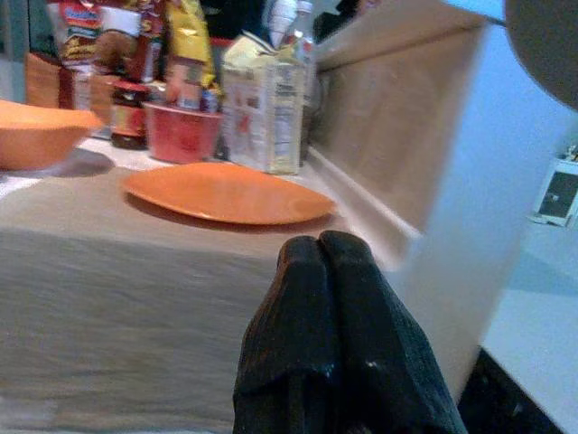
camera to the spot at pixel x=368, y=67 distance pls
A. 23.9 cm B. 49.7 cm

B

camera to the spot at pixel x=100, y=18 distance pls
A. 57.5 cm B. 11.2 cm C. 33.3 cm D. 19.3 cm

A

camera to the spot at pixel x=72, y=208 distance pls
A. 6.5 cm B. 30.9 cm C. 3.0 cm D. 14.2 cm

B

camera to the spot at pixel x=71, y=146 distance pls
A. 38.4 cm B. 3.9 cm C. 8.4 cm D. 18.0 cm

A

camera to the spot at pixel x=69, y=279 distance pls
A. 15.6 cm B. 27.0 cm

B

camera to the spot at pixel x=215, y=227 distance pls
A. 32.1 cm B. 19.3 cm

A

